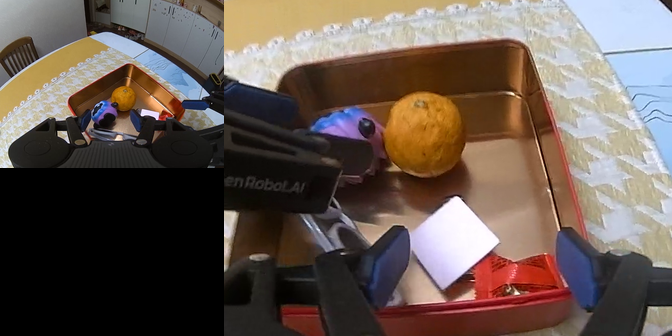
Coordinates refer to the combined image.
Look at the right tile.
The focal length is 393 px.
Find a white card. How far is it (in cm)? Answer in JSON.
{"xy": [454, 241], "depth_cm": 21.4}
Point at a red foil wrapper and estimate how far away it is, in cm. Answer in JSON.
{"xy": [517, 272], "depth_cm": 19.4}
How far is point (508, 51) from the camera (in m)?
0.276
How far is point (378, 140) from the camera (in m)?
0.237
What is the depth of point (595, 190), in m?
0.263
